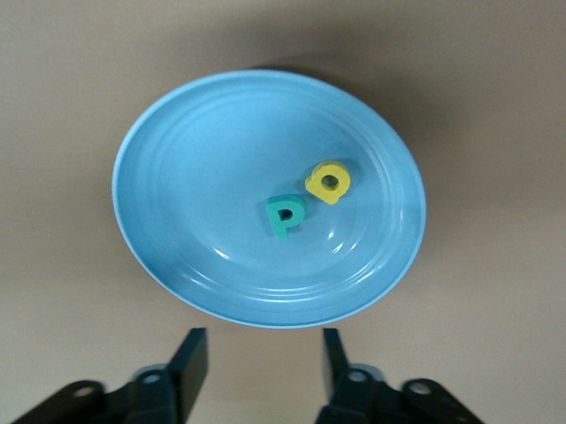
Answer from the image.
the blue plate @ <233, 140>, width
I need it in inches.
About 7 in.

